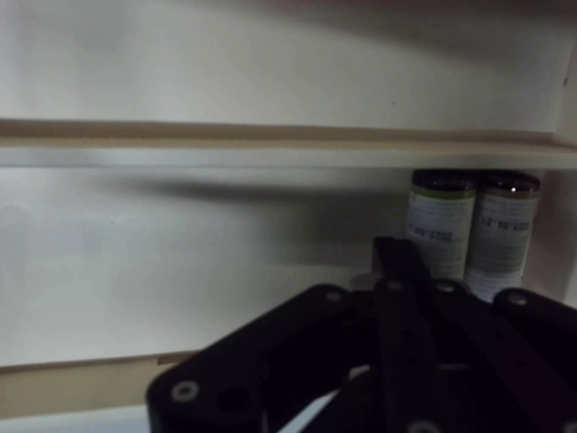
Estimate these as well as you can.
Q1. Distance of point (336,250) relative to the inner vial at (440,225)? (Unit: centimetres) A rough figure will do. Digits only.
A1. 4

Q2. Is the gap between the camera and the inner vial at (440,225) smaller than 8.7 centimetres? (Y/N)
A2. N

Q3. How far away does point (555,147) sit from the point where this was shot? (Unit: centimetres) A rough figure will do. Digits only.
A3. 16

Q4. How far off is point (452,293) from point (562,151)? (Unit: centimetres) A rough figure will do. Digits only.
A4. 8

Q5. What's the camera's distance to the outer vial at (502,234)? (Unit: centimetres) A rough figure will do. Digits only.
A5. 16

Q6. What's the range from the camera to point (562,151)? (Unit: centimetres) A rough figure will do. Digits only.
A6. 16

